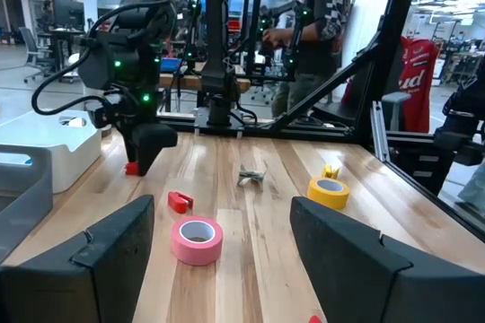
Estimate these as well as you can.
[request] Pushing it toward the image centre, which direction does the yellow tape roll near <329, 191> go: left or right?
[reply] left
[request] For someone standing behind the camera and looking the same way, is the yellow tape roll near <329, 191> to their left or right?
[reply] right
